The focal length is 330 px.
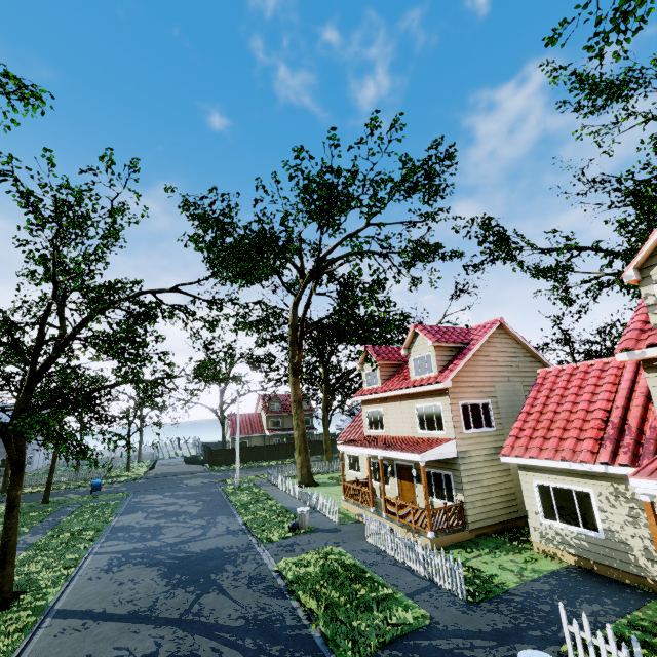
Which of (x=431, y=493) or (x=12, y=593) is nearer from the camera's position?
(x=12, y=593)

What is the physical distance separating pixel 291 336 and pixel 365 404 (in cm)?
1102

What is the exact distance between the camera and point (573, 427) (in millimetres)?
11219

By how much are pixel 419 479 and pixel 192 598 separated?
10.6 meters

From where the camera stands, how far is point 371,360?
19.2 meters

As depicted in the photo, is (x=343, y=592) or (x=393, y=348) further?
(x=393, y=348)

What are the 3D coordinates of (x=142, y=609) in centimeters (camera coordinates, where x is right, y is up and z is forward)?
(-569, -857, 1002)

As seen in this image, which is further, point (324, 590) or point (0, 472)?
point (0, 472)

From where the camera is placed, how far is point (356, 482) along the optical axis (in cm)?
2014

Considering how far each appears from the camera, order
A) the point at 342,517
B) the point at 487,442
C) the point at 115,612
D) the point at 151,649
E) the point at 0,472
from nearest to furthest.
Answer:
the point at 151,649, the point at 115,612, the point at 487,442, the point at 342,517, the point at 0,472

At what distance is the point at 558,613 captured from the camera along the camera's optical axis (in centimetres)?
833

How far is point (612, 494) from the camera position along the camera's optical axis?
9805mm

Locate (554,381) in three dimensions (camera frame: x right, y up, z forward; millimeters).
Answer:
(9448, -2207, 13711)

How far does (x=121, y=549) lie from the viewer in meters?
15.1

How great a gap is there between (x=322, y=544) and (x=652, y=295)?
14.4 metres

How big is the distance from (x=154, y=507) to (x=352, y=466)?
1415 centimetres

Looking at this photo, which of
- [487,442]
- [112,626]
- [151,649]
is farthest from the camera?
[487,442]

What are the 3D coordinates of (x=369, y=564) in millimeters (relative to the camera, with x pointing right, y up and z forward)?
(1470, -8539, 11906)

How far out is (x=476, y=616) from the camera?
28.0ft

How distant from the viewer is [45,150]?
7773mm

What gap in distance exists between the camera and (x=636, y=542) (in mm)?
9227

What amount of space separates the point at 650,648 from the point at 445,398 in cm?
895

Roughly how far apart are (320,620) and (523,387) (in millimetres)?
13856
